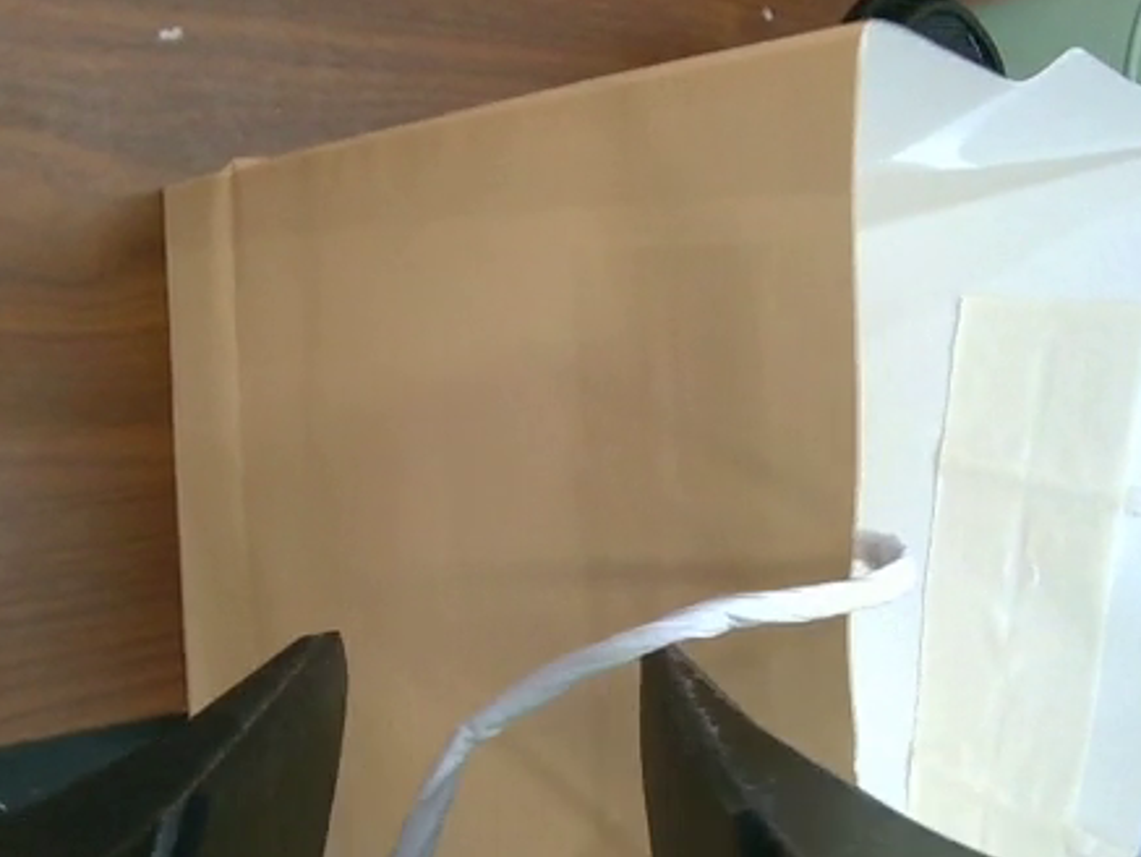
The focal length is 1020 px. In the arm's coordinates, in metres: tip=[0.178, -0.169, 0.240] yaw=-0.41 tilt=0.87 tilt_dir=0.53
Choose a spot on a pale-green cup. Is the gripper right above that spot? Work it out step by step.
Pale-green cup: at (1129, 16)
Spot straight below the gripper: (105, 466)
Offset right in the picture ≈ 0.369 m
Offset up in the picture ≈ 0.170 m
Picture right, in the arm's axes = (cos(yaw), sin(yaw)) = (cos(-0.41), sin(-0.41)) = (0.917, -0.399)
Picture up, in the arm's axes = (-sin(yaw), cos(yaw)) = (0.399, 0.917)
Move = offset right * picture right + offset up * picture up = 0.369 * (0.917, -0.399) + 0.170 * (0.399, 0.917) = (0.406, 0.009) m
Target = tip + move = (0.178, -0.169) + (0.406, 0.009) = (0.584, -0.160) m
Length of the move = sqrt(0.406^2 + 0.009^2) = 0.406 m
Lined up (within 0.02 m)? 0.406 >= 0.02, so no
